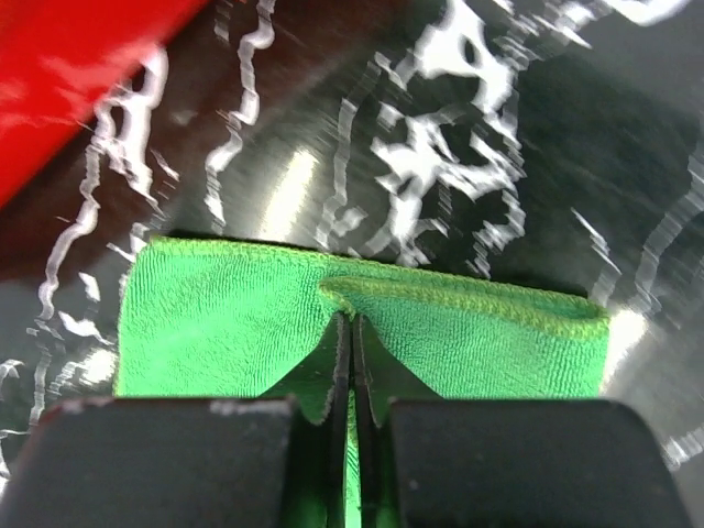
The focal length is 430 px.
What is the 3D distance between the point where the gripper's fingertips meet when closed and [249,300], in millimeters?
39

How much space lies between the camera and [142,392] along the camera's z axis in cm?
17.4

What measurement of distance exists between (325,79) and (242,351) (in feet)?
0.332

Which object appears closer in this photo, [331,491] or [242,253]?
[331,491]

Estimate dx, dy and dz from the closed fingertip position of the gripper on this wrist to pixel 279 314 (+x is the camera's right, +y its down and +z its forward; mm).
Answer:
(-26, -3, 7)

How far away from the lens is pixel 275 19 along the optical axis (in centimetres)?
13.4

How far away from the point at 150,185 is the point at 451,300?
0.116 meters

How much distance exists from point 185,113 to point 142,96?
1.7 cm

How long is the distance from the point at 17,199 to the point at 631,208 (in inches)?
8.81

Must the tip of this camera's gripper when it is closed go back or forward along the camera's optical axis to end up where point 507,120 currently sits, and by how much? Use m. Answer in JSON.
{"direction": "back", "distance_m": 0.021}

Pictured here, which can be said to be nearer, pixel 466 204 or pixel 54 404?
pixel 466 204

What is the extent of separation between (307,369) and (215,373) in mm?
86

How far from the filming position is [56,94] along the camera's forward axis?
0.489 feet

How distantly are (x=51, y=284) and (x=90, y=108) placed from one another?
77mm

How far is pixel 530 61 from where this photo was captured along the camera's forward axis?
0.405 ft

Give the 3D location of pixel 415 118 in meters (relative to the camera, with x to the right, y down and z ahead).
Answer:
(0.018, -0.047, 0.134)

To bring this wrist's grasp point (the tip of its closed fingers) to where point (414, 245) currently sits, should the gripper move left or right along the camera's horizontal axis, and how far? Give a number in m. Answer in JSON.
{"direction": "right", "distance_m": 0.021}

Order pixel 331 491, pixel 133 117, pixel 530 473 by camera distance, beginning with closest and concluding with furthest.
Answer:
pixel 530 473
pixel 331 491
pixel 133 117

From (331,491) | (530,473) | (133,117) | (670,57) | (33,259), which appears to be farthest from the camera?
(33,259)

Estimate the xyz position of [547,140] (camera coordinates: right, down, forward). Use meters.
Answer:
(0.057, -0.038, 0.128)

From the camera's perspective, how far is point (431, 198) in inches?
5.47

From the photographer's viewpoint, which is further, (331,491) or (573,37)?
(573,37)

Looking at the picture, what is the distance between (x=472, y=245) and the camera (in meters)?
0.140

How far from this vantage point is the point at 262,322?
6.26 inches

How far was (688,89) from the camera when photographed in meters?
0.118

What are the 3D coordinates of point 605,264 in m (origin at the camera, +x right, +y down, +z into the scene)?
(0.078, -0.001, 0.133)

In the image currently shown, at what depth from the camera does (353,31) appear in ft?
0.429
